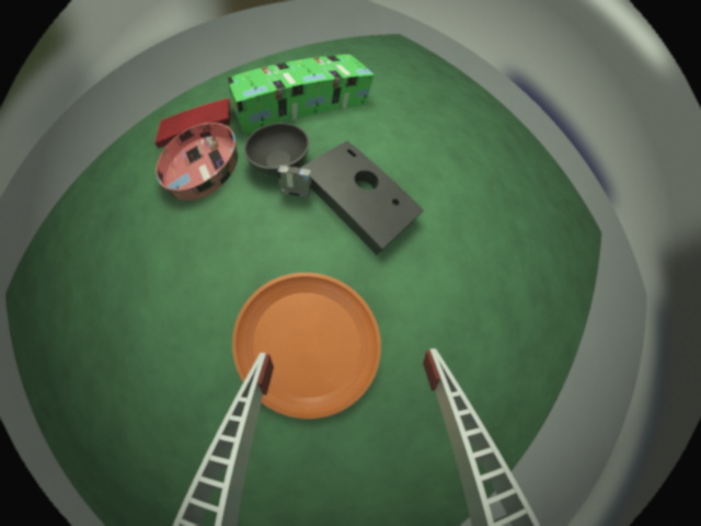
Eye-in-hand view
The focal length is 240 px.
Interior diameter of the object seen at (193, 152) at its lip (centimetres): 13.9 centimetres
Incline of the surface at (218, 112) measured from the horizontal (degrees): 0 degrees
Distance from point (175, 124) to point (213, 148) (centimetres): 12.1 centimetres
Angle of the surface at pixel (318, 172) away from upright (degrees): 90 degrees
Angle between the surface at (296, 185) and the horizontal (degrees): 90 degrees
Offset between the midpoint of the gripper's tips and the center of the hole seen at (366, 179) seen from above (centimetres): 22.8 centimetres
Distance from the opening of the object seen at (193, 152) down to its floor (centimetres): 3.1 centimetres
